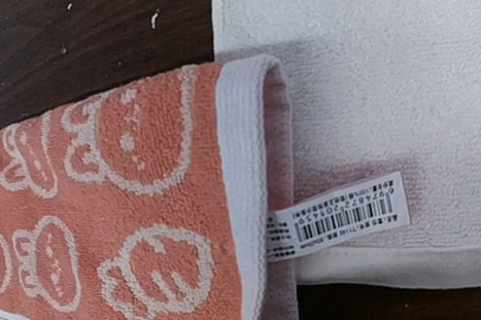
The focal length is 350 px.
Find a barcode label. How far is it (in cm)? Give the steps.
Position in the image: (342, 214)
Opposite edges: (267, 237), (405, 196)
Apparent span = √((405 - 267)² + (237 - 196)²) = 144 px
Real span ≈ 4.0 cm
Depth = focal length × real span / apparent span = 350 × 4.0 / 144 = 9.7 cm
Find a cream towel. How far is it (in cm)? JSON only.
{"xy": [404, 55], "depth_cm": 9.0}
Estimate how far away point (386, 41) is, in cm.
9.2
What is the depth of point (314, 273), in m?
0.099
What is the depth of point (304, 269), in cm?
10.0
